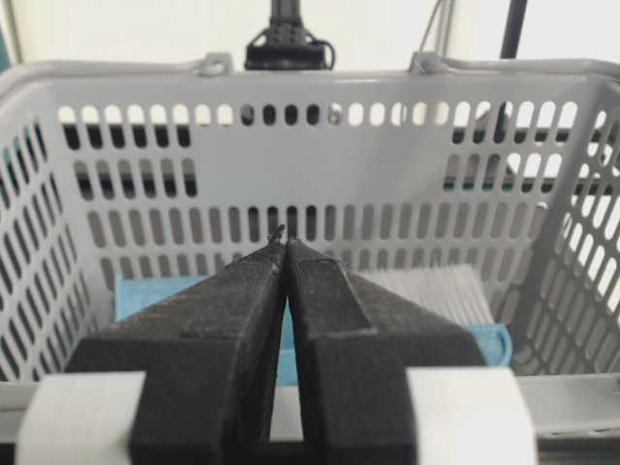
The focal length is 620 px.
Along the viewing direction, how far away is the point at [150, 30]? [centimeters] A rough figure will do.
about 103 centimeters

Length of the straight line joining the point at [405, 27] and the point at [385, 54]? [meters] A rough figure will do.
about 0.06 meters

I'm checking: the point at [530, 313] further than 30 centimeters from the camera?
yes

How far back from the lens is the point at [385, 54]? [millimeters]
about 1088 millimeters

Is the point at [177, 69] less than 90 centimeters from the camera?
yes

